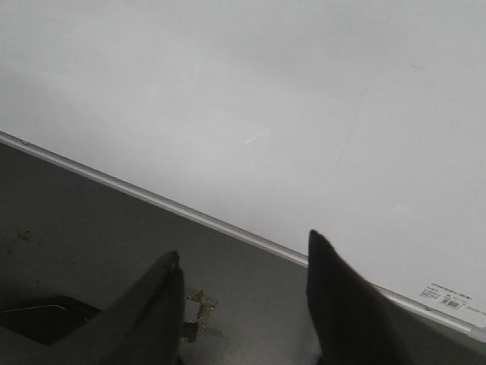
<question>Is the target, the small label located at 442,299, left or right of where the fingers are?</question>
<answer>Right!</answer>
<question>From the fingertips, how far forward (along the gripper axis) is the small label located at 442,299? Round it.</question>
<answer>9 inches forward.</answer>
